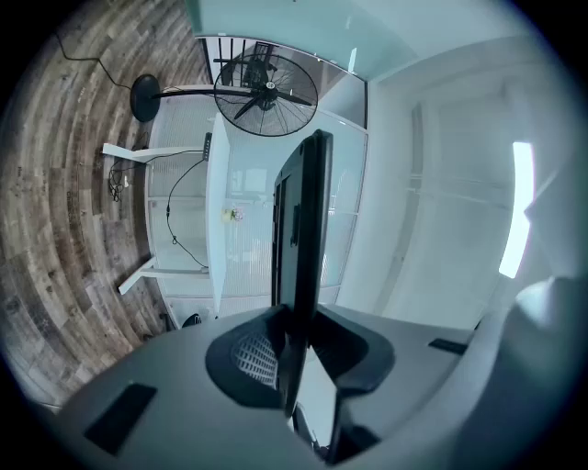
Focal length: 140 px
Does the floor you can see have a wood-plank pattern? Yes, it does
Is the point near (302,239) further back in the scene than point (376,118)? Yes or no? No
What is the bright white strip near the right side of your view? A light
Find the real distance, not the image one, between point (336,187) and the point near (302,239). Use feet. 4.9
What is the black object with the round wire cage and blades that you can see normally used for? Blowing air to cool people
